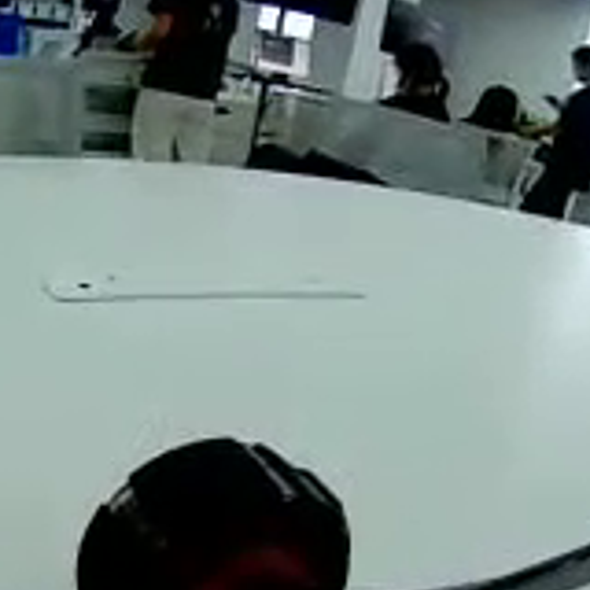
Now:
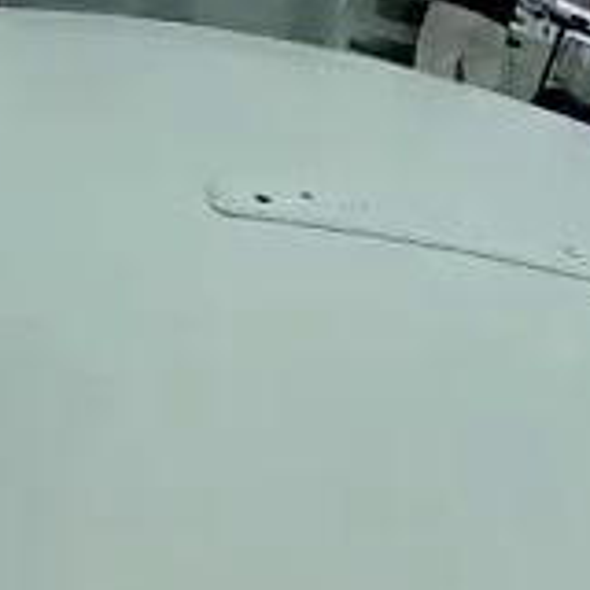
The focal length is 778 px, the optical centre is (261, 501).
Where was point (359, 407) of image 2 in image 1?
[203, 401]
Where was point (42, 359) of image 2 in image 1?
out of view
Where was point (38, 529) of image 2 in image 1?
[45, 493]
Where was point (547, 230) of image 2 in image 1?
[291, 269]
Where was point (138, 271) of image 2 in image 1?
[24, 347]
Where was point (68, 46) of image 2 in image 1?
out of view
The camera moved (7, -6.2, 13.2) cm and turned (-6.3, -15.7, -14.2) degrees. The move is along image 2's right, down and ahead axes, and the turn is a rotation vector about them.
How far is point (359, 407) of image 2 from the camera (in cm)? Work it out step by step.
In image 1: (203, 401)
Lens distortion: small
Corrected for the turn = (203, 401) rotated by (6.3, 15.7, 14.2) degrees = (456, 325)
Shift in x = 456 - 359 = 97 px
Pixels from centre = 456 - 261 = 195 px
Depth = (focal length * move right - pixels from centre * move ahead) / shift = (778 * 7 - 195 * 13.2) / 97 = (5446 - 2574) / 97 = 2872 / 97 = 29.6 cm
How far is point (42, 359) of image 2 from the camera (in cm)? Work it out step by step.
In image 1: out of view, so can't triangulate
Depth: about 27.5 cm
